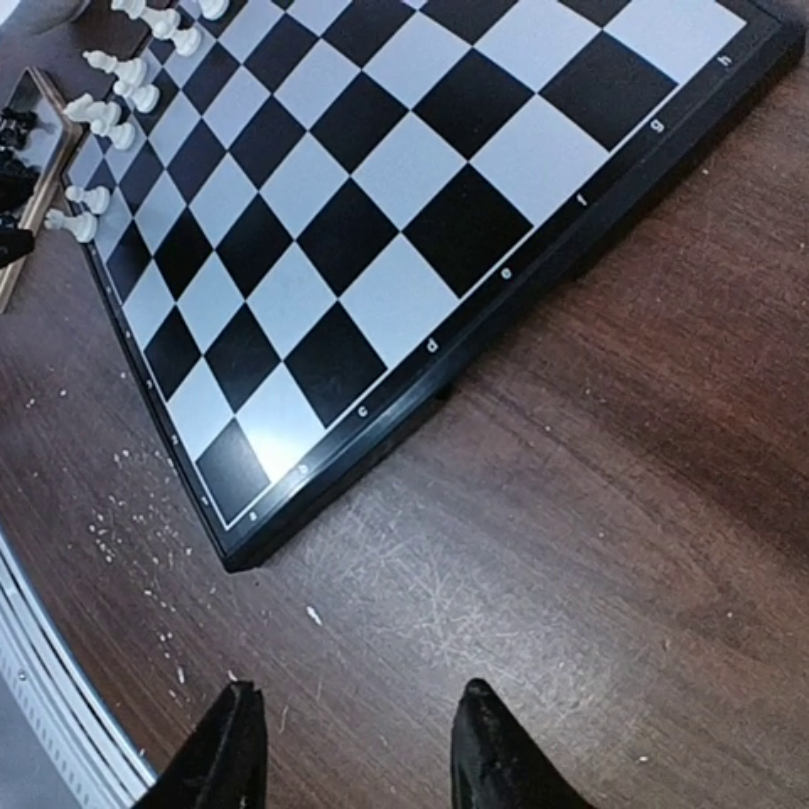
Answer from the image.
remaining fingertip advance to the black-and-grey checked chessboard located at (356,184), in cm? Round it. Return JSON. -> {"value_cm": 14}
